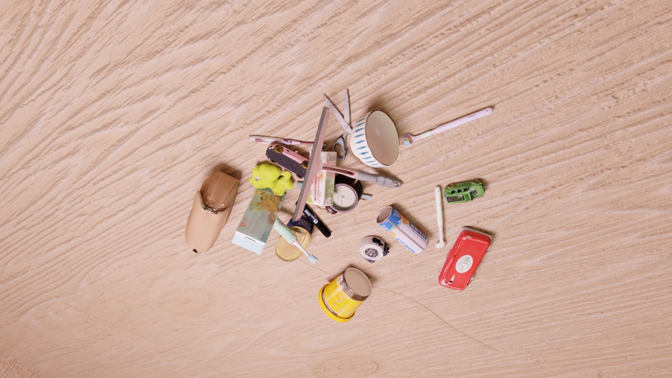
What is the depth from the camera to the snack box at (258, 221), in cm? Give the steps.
Edge pixels: (271, 191), (245, 248)
Physical span across the line of sight ≈ 15.3 cm
Span in the image = √((271 - 245)² + (248 - 191)²) = 63 px
Focal length ≈ 480 px
Depth = focal length × physical span / span in the image = 480 × 15.3 / 63 = 116.6 cm
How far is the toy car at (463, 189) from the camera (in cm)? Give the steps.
Edge pixels: (443, 195), (485, 187)
Physical span across the line of sight ≈ 9.4 cm
Span in the image = √((485 - 443)² + (195 - 187)²) = 43 px
Depth = focal length × physical span / span in the image = 480 × 9.4 / 43 = 104.9 cm
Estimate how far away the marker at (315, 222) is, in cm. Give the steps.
Edge pixels: (304, 207), (330, 236)
Physical span across the line of sight ≈ 10.0 cm
Span in the image = √((330 - 304)² + (236 - 207)²) = 39 px
Depth = focal length × physical span / span in the image = 480 × 10.0 / 39 = 123.1 cm
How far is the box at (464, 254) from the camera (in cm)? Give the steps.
Edge pixels: (479, 230), (448, 287)
Physical span across the line of sight ≈ 16.2 cm
Span in the image = √((479 - 448)² + (287 - 230)²) = 65 px
Depth = focal length × physical span / span in the image = 480 × 16.2 / 65 = 119.6 cm
